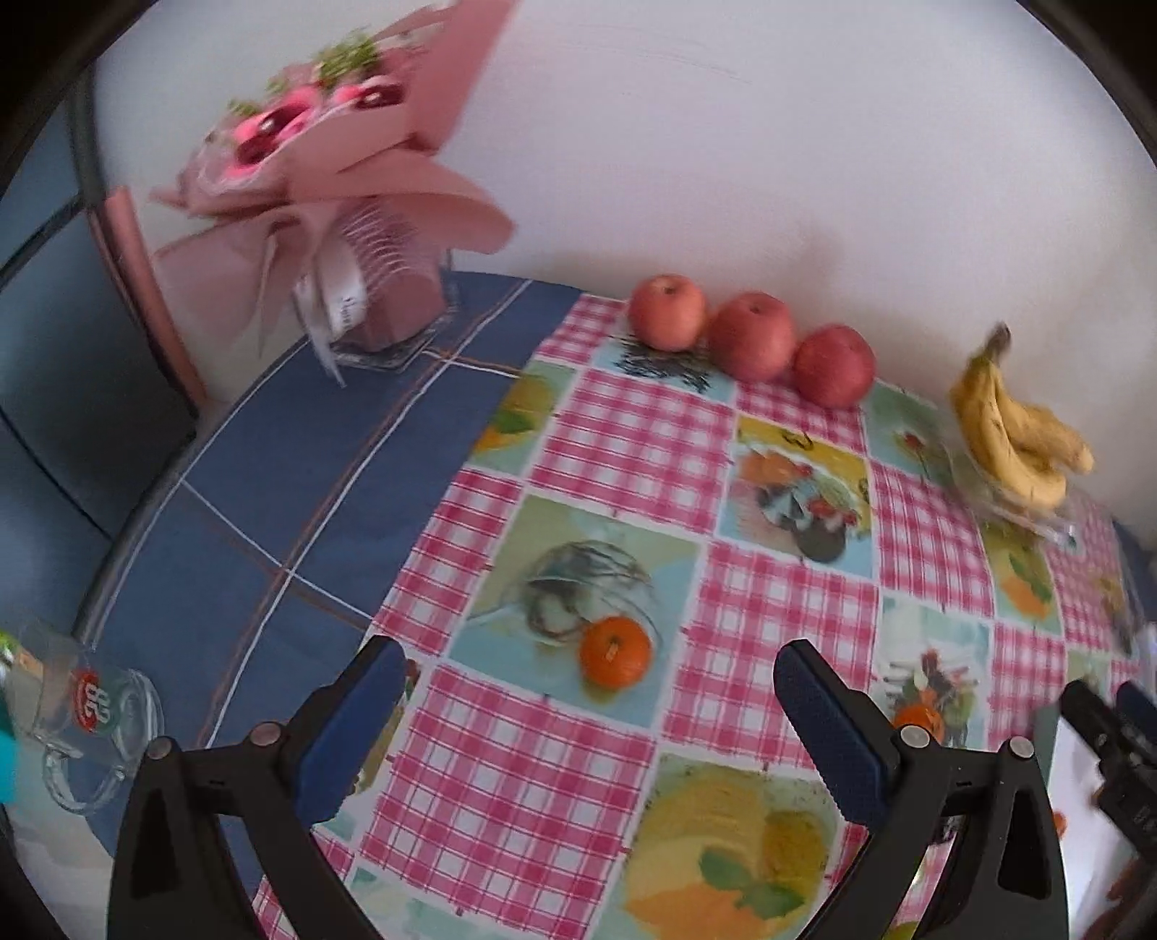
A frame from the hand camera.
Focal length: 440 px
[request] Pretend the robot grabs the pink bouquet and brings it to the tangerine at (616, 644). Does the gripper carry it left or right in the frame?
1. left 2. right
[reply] 2.
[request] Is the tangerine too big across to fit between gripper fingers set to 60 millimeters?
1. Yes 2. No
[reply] 2.
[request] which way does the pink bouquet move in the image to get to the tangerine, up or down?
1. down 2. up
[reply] 1.
